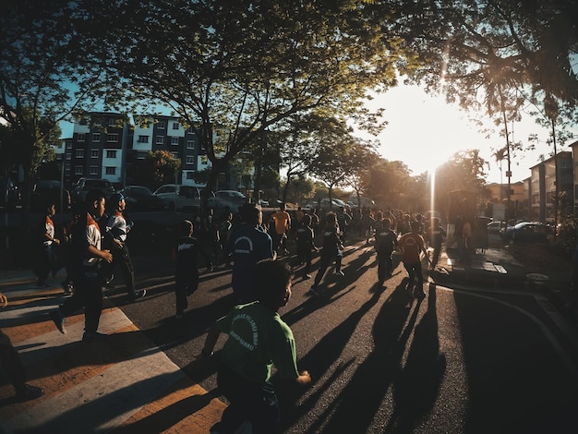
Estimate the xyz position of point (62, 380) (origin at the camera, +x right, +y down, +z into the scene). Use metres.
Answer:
(-2.39, 1.73, 3.65)

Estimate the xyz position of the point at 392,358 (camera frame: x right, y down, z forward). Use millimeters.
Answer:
(1385, 1890, 4613)

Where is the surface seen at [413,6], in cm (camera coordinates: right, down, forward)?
(323, -549, 901)

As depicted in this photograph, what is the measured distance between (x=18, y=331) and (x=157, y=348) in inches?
84.9

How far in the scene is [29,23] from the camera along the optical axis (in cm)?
912

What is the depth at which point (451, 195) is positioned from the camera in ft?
57.3

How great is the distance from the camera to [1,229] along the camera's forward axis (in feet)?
38.2

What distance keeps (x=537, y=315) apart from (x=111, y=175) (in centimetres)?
6092

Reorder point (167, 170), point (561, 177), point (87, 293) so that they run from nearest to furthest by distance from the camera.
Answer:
1. point (87, 293)
2. point (167, 170)
3. point (561, 177)

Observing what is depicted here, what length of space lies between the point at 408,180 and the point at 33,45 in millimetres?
59934

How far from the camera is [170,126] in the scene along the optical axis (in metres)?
59.0

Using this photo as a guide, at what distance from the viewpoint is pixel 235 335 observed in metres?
2.21

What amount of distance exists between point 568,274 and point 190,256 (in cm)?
1209

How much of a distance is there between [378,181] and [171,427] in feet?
174

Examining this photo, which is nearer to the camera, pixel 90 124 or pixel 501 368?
pixel 501 368

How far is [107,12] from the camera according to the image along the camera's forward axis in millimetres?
9414

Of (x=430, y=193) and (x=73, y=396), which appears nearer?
(x=73, y=396)

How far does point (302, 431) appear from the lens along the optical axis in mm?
2953

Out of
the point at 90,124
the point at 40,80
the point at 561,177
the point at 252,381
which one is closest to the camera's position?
the point at 252,381

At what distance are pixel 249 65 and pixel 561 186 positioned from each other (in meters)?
61.3

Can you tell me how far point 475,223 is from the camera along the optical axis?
1455 cm

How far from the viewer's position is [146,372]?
3.91 m

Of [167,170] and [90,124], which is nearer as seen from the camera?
[90,124]
